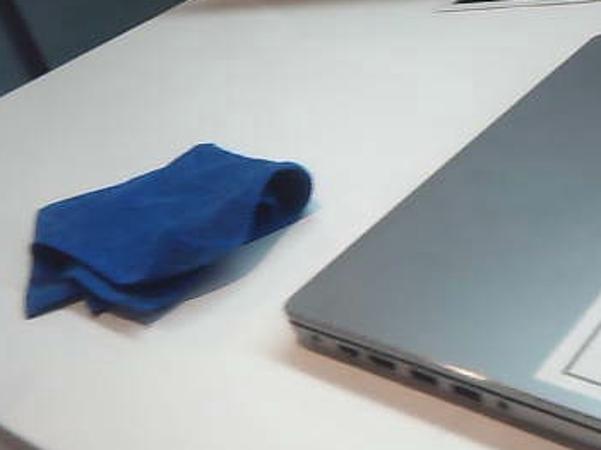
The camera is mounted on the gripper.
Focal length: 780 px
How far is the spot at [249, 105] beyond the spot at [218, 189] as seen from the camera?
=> 19 cm
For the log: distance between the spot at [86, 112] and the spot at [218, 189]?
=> 36 cm
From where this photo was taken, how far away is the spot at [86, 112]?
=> 80 cm
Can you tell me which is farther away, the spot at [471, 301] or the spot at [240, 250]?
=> the spot at [240, 250]
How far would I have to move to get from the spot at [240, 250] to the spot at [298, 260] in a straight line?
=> 5 cm
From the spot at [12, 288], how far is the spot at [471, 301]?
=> 32 cm
